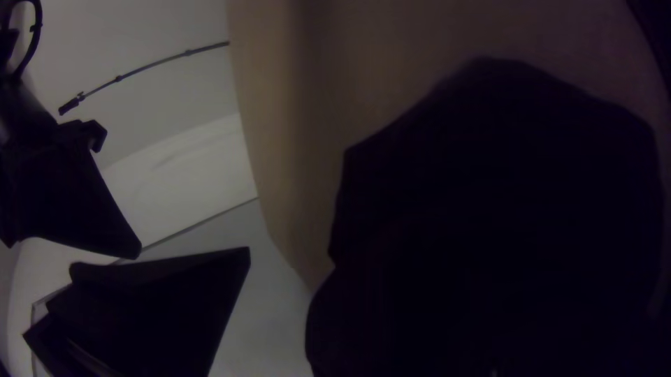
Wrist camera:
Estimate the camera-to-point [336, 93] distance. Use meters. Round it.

0.14

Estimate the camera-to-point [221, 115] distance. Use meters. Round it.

1.14

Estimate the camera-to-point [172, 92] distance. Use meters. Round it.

0.86

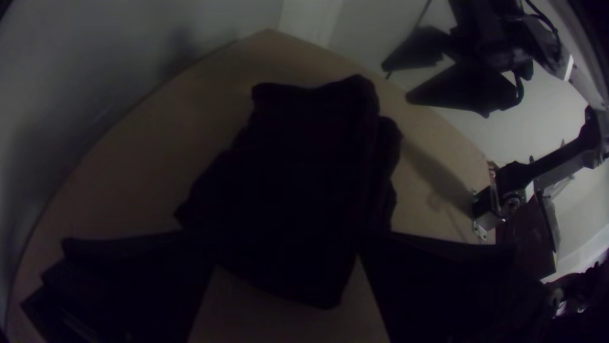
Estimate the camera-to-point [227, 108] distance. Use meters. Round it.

0.32

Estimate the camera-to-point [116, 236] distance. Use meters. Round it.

0.20

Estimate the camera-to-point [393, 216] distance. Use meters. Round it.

0.29

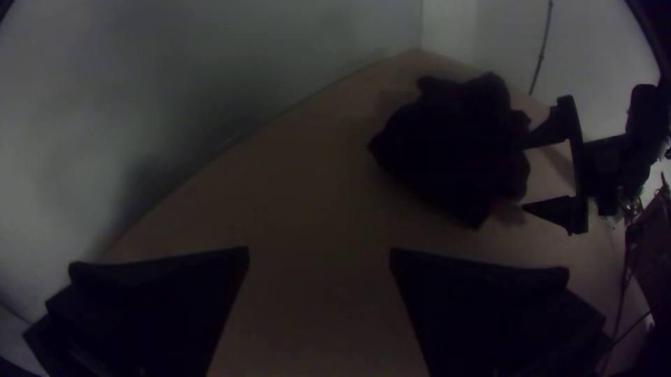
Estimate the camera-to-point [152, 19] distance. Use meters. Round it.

0.26

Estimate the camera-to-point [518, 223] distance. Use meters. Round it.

0.25

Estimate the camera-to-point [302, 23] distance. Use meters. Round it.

0.47

